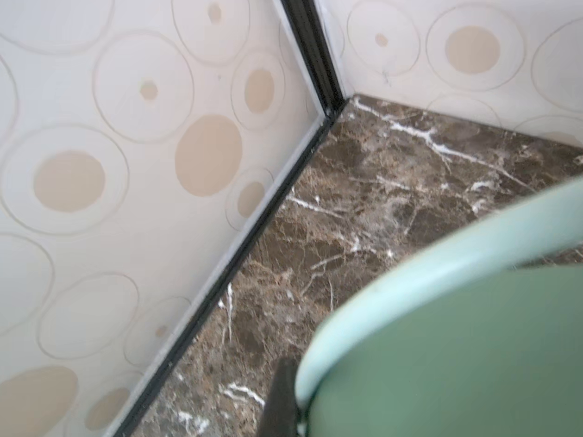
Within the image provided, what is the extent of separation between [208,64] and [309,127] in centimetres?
22.5

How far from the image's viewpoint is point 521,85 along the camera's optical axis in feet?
1.073

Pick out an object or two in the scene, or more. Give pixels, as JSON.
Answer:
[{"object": "mint-green headset", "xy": [538, 355]}]

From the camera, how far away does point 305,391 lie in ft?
0.264

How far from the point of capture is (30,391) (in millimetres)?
360

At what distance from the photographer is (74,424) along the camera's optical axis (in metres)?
0.418

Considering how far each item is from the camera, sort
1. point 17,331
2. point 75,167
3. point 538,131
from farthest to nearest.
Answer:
point 538,131, point 17,331, point 75,167

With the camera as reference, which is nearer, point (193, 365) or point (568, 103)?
point (568, 103)

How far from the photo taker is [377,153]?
432 millimetres

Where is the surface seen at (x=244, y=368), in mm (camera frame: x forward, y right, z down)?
(382, -54, 166)

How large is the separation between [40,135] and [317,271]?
0.306 metres

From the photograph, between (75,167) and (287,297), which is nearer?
(75,167)

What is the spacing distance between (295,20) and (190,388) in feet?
1.523

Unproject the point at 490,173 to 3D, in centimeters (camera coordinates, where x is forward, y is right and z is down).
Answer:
(36.2, 24.0, -5.0)

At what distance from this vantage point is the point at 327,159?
1.513ft

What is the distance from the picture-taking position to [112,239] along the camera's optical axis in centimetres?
36.0

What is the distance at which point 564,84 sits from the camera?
0.983ft

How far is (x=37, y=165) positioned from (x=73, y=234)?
7.5 centimetres
